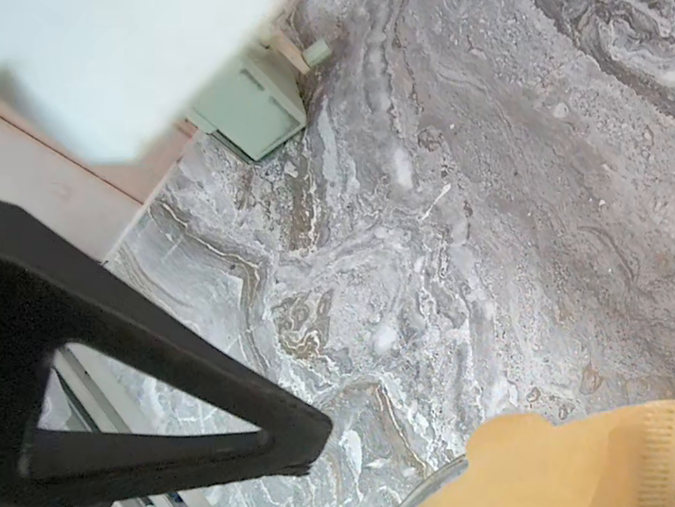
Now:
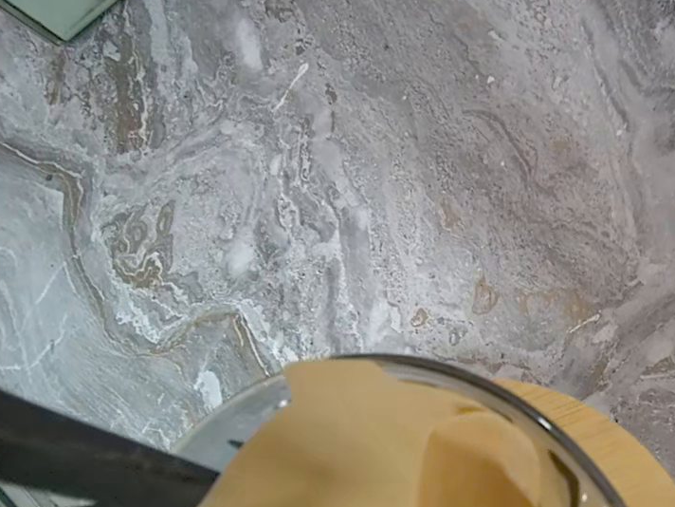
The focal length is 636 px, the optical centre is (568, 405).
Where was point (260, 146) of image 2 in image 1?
[407, 249]
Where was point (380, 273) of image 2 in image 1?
[502, 356]
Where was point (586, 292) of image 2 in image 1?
out of view
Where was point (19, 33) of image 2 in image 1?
[218, 153]
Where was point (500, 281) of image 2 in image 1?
[604, 367]
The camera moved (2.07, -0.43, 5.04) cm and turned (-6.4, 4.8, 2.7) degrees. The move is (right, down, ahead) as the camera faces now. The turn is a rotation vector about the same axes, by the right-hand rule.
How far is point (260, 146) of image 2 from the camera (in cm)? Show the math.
Match in image 1: (407, 249)
Lens distortion: small, but non-square pixels can throw off triangulation
Depth ~ 33.9 cm
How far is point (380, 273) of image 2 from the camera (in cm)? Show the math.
Match in image 1: (502, 356)
Lens distortion: small, but non-square pixels can throw off triangulation
Depth ~ 31.3 cm
